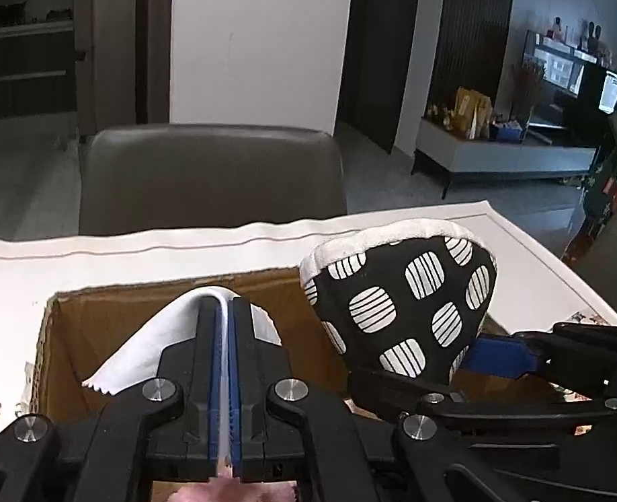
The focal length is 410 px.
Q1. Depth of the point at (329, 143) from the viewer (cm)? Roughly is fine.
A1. Approx. 59 cm.

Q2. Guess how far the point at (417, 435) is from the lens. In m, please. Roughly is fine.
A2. Approx. 0.07 m.

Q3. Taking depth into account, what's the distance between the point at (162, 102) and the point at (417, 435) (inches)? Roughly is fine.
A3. Approx. 51 in.

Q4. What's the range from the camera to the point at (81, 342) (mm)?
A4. Approx. 201 mm.

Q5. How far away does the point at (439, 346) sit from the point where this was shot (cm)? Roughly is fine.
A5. Approx. 16 cm.

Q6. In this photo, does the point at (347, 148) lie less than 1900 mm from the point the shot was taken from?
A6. Nope.

